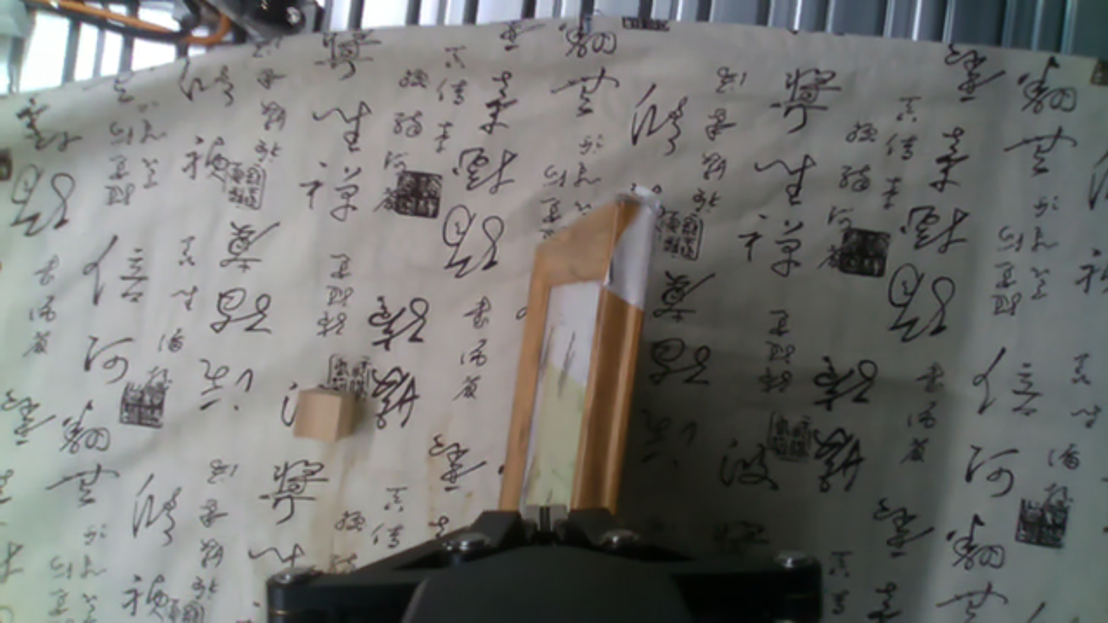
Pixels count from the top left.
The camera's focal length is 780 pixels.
> Is the width of the cube at (324, 405) above 7cm? Answer in JSON.
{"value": false}
